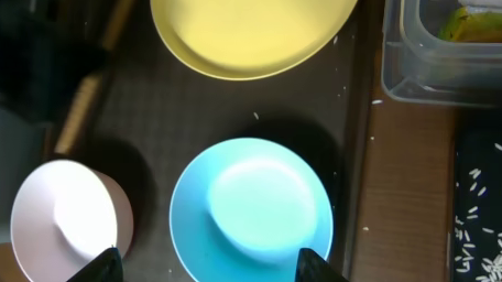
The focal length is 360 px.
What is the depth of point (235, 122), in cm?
31.5
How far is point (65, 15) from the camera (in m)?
0.39
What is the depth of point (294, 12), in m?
0.30
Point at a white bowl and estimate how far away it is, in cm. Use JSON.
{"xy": [72, 210], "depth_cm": 36.0}
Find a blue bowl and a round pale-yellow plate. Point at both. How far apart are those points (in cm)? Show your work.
Blue bowl: pixel (250, 214), depth ≈ 30.2 cm
Round pale-yellow plate: pixel (253, 7), depth ≈ 31.3 cm
Difference in the image plane ≈ 18.0 cm
Depth difference = 31.3 - 30.2 = 1.1 cm
Straight-line distance = √(difference in the image plane² + depth difference²) = √(18.0² + 1.1²) = 18.0 cm
